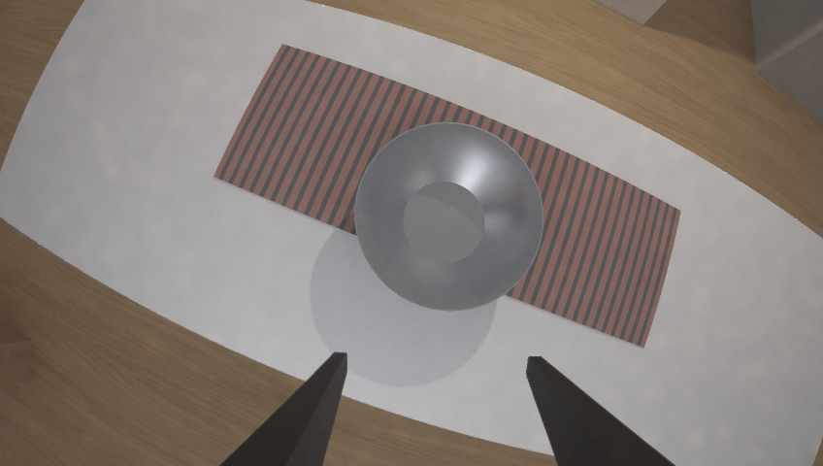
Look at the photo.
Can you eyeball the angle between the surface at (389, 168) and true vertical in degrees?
39 degrees
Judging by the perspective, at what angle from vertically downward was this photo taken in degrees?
8 degrees
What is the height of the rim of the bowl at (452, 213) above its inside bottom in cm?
6.4cm
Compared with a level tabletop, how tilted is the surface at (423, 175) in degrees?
41 degrees
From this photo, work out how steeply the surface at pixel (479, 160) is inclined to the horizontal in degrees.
47 degrees
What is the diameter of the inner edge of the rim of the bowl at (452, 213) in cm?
21.3cm
